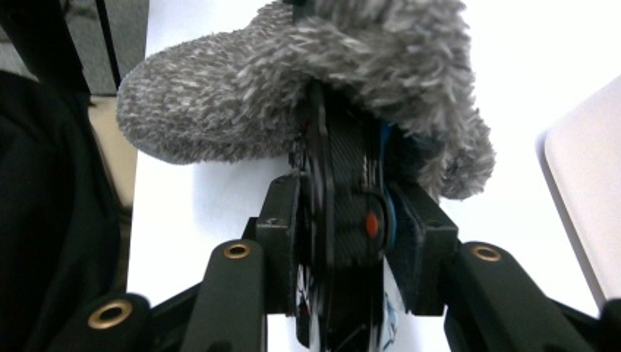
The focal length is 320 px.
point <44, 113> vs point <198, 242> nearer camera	point <198, 242>
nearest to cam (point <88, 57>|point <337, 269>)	point <337, 269>
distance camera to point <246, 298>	5.6 centimetres
